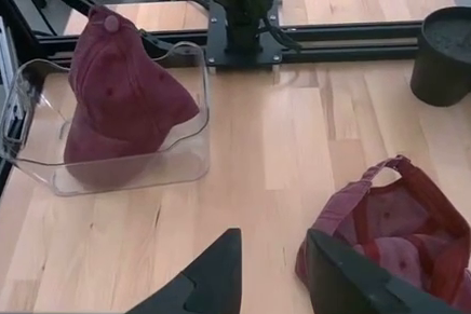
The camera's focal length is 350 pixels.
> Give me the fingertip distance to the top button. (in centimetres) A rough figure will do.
37
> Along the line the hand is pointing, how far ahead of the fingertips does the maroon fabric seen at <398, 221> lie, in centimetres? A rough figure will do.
32
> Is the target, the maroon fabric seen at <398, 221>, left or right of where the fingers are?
right
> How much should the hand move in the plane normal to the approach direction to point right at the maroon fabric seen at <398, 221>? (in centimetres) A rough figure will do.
20 right; 14 down
